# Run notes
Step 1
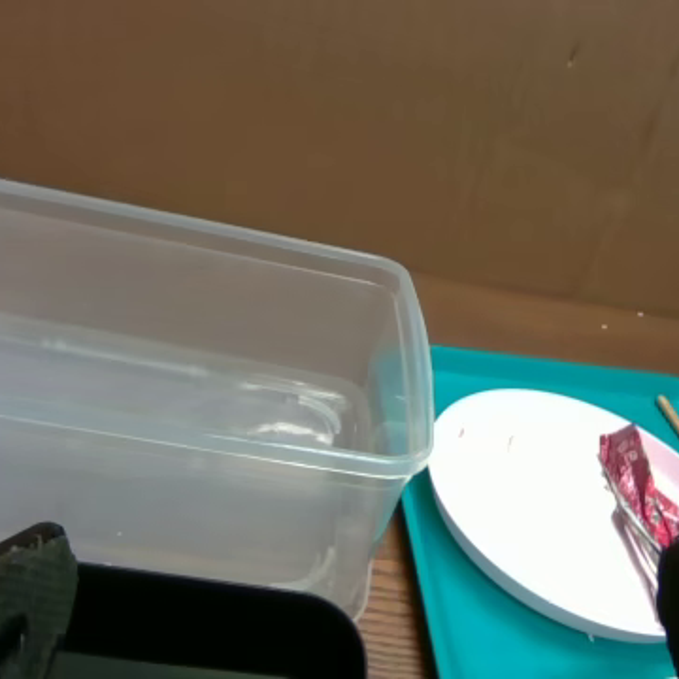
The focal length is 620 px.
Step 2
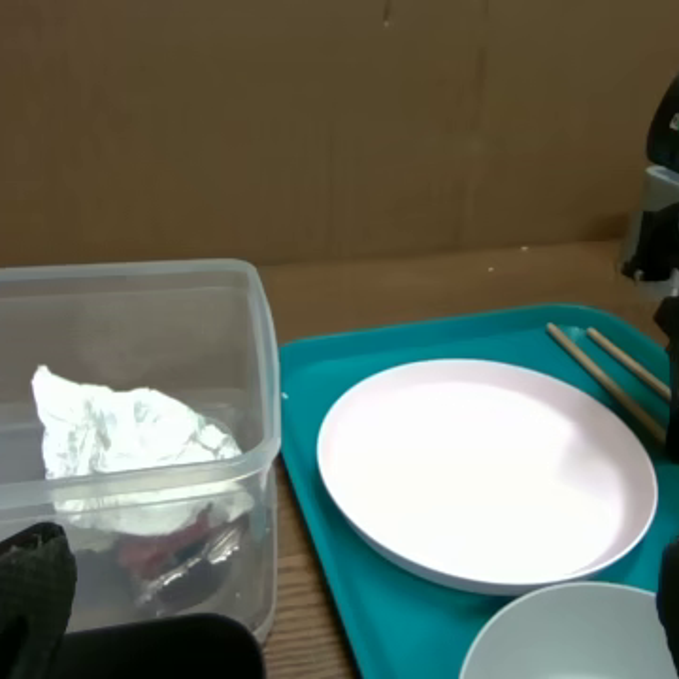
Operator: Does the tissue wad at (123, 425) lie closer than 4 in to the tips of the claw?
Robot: no
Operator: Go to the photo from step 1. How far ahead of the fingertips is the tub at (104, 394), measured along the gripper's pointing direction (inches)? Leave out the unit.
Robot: 9.3
